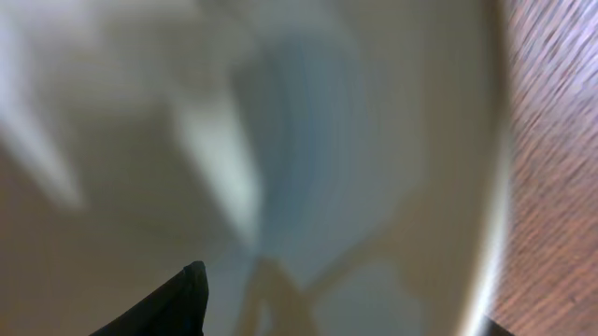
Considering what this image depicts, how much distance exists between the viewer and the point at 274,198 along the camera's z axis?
4.26 inches

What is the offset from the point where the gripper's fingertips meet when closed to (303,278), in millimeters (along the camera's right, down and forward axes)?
(3, 9, 23)

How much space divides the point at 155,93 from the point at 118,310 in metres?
0.110

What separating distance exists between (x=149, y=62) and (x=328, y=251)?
90 mm

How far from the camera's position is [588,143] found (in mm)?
81

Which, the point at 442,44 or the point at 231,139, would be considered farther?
the point at 231,139

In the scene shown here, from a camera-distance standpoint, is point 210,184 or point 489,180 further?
point 210,184

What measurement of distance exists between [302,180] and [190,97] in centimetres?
4.7

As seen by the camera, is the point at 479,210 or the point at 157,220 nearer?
the point at 479,210

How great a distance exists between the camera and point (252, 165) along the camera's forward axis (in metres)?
0.105

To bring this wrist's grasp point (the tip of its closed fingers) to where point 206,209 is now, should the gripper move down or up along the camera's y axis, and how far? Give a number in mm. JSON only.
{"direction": "up", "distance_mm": 19}

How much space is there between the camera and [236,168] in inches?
4.21

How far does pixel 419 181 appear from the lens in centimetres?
9.5

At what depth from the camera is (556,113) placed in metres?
0.080

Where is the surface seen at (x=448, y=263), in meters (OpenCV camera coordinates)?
(0.052, 0.033, 0.104)

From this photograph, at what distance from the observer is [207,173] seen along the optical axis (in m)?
0.110

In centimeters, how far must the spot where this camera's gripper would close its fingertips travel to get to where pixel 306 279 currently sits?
2.5

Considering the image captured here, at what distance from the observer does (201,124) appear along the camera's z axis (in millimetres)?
104

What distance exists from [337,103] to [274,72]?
21 millimetres

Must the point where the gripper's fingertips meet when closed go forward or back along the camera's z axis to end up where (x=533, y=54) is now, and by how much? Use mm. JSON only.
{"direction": "back", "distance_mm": 18}

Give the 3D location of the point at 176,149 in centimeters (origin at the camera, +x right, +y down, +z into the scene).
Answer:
(-4.3, -0.6, 10.9)

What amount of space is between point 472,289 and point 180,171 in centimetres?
11.3

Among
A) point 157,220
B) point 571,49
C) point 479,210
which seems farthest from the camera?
point 157,220

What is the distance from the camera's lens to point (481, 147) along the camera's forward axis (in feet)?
0.288

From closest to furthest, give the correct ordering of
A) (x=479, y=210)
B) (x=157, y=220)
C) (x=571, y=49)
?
(x=571, y=49) < (x=479, y=210) < (x=157, y=220)

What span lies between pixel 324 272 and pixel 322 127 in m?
0.056

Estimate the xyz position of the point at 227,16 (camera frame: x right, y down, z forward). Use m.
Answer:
(-0.020, -0.044, 0.089)
